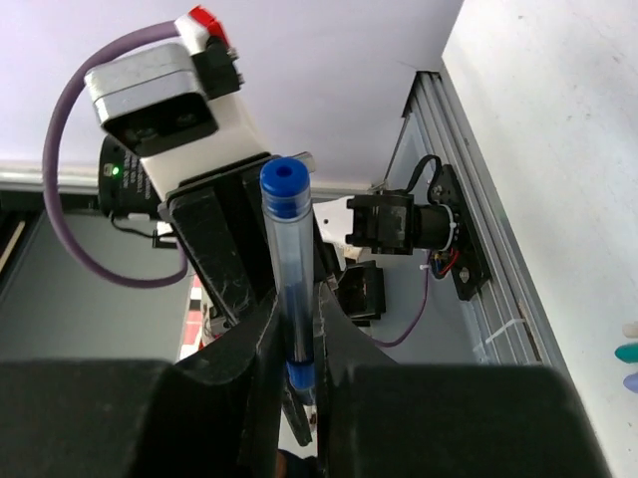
<question>Which of these is closer to the viewer: the point at (621,226) or the point at (374,129)?
1: the point at (621,226) 2: the point at (374,129)</question>
<answer>1</answer>
<question>Which of these is closer to the viewer: the point at (168,97) or the point at (419,270)?
1: the point at (168,97) 2: the point at (419,270)</question>
<answer>1</answer>
<question>Which of these is closer to the viewer: the point at (271,144) or the point at (112,149)?
1: the point at (271,144) 2: the point at (112,149)</question>
<answer>2</answer>
<question>The point at (163,94) — depth?
1: 10 cm 2: 15 cm</question>
<answer>2</answer>
<question>What's the length of the vector from the point at (271,144) to the point at (168,97)?
1: 123 cm 2: 66 cm</question>
<answer>2</answer>
<question>What is the true 3D distance from the point at (112,149) to the point at (374,129)?
1: 100 cm 2: 61 cm 3: 37 cm</question>
<answer>2</answer>
<question>How far does the point at (621,226) sit from the point at (163,94)?
1: 32 cm 2: 62 cm 3: 17 cm</question>
<answer>1</answer>
